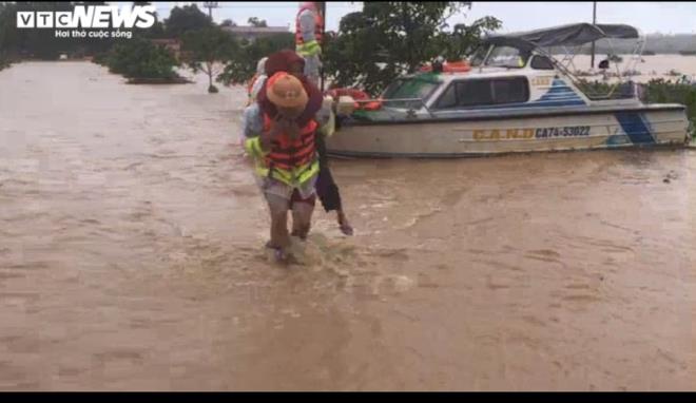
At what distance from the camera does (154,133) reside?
15.4 metres

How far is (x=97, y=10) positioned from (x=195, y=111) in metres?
4.05

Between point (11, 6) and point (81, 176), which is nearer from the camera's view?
point (81, 176)

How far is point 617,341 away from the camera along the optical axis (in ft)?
15.8

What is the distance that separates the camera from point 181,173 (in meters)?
10.8

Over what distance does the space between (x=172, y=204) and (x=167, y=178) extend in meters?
1.72

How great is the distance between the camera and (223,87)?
31703mm

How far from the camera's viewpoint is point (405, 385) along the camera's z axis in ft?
13.5

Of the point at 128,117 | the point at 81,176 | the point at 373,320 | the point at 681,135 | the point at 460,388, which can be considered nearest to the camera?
the point at 460,388

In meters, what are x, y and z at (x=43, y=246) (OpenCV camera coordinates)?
(-2.39, 0.35, 6.84)

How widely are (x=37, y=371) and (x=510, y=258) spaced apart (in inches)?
143

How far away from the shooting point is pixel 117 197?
9070mm

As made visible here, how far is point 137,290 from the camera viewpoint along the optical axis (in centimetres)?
561

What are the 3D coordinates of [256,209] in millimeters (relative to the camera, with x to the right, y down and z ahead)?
(-888, 77, 8500)

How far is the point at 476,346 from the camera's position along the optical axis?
466cm

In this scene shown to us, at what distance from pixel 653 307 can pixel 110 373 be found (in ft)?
10.9

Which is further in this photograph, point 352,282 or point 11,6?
point 11,6

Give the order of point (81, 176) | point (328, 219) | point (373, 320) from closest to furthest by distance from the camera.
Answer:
point (373, 320)
point (328, 219)
point (81, 176)

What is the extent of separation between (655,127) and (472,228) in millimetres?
6026

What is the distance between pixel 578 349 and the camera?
4.64 meters

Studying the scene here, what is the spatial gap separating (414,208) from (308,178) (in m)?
3.17

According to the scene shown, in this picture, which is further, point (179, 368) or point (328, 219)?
point (328, 219)

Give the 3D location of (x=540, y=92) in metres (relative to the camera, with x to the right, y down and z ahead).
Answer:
(2.61, -1.48, 11.84)
